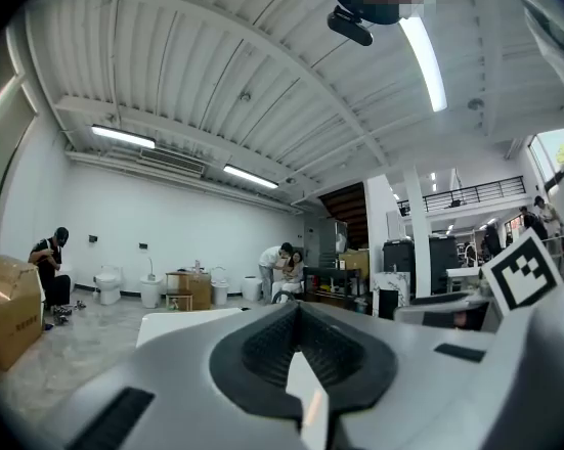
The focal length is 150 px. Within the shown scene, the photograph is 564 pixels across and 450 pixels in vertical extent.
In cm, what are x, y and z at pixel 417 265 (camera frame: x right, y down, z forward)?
(212.6, 65.2, 189.3)

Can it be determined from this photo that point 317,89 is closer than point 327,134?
Yes

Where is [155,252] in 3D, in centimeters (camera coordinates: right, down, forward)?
(-284.3, 59.8, 295.2)

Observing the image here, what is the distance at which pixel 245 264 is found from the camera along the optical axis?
13.938ft

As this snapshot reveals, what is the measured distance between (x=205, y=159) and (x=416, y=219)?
4231mm

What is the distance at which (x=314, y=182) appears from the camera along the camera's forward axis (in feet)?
12.83

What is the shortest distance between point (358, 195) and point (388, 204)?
1104 millimetres

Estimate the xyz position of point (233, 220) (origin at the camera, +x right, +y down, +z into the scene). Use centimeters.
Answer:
(-133.7, -12.7, 423.8)

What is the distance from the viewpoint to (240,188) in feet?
14.83

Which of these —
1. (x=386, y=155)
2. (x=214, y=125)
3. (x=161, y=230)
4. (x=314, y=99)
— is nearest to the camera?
(x=314, y=99)

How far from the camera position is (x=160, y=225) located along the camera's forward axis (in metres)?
3.09

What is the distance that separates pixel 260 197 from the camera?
14.291 feet

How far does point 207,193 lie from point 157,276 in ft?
7.58

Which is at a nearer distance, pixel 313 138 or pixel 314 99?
pixel 314 99

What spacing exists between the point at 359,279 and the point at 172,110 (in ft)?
14.12

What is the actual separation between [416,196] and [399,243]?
91.0 cm

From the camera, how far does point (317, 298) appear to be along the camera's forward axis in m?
3.46

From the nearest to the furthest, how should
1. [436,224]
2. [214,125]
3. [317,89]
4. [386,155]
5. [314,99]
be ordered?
[317,89]
[314,99]
[214,125]
[386,155]
[436,224]

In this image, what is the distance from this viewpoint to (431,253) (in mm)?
1898

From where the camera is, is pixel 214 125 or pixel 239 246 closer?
pixel 214 125

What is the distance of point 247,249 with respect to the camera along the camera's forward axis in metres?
4.36

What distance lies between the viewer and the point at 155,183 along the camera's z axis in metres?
3.09

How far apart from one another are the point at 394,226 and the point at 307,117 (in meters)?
3.38
